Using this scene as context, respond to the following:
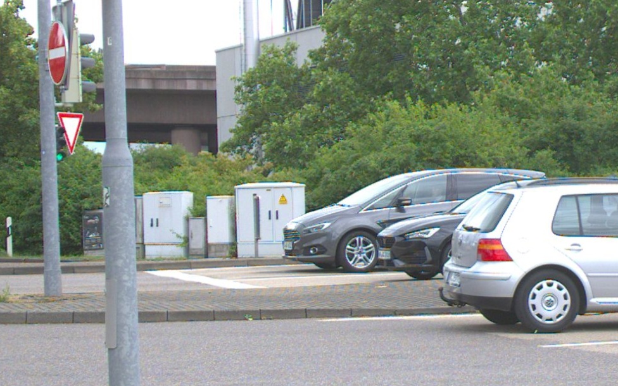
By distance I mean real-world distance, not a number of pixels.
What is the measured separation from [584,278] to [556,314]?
17.3 inches

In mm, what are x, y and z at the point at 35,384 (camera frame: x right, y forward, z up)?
(-2111, 16828, -1466)

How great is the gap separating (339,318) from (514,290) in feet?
11.3

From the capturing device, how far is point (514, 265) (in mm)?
20614

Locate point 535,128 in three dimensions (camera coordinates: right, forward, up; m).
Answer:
(5.70, 54.44, 1.61)

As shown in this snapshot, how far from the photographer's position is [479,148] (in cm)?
5167

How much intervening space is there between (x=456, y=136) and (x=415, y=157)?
4.67 feet

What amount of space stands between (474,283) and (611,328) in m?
1.82

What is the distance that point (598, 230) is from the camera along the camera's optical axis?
69.3ft

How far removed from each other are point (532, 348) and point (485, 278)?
1.38 metres

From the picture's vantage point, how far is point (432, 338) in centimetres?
2057

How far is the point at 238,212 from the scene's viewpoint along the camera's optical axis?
5147cm

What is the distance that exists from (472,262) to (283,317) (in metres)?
3.45

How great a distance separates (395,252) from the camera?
31331 millimetres

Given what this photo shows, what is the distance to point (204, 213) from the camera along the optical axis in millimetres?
52073

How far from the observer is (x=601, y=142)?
5335cm

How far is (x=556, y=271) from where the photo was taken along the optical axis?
20655 mm

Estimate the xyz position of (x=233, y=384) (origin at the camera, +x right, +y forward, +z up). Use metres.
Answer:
(-0.57, 16.55, -1.45)
